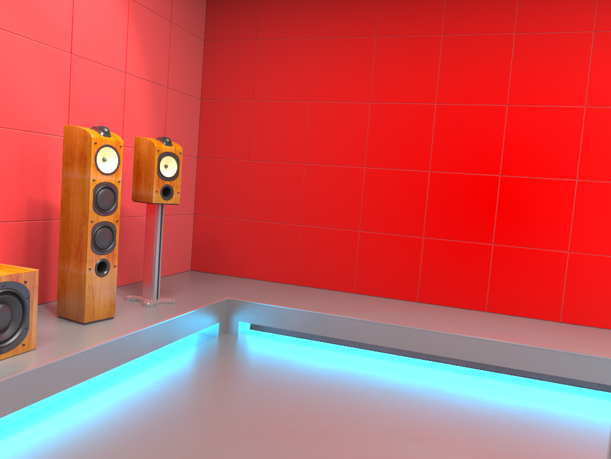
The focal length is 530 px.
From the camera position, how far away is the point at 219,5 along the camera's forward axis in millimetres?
4487

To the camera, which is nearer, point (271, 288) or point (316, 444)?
point (316, 444)

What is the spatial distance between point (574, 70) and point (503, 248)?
130 cm

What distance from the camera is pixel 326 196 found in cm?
425

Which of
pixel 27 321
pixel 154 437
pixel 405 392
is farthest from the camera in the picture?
pixel 405 392

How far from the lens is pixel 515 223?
3.79 metres

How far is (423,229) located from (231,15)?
240 cm

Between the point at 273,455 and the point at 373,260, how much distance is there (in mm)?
2258

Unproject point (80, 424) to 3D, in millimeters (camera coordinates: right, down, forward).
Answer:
(-947, 816, 2224)

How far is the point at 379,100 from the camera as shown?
407cm

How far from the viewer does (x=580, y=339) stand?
3295mm

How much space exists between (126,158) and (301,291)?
163 cm

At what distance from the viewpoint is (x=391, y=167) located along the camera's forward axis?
13.3ft

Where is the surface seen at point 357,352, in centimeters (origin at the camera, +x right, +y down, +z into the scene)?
(35, 81, 350)

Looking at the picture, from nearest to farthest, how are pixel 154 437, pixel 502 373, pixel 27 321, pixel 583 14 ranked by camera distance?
pixel 154 437
pixel 27 321
pixel 502 373
pixel 583 14

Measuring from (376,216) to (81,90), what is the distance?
2.25 meters

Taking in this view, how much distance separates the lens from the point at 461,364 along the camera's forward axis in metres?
3.38

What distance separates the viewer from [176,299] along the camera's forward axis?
353 centimetres

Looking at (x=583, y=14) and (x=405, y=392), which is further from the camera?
(x=583, y=14)

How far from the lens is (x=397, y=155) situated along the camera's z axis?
405cm

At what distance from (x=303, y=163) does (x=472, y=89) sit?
1.40 metres

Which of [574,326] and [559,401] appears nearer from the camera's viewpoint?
[559,401]

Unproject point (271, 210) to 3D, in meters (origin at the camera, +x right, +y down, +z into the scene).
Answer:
(-0.29, -0.16, 4.42)
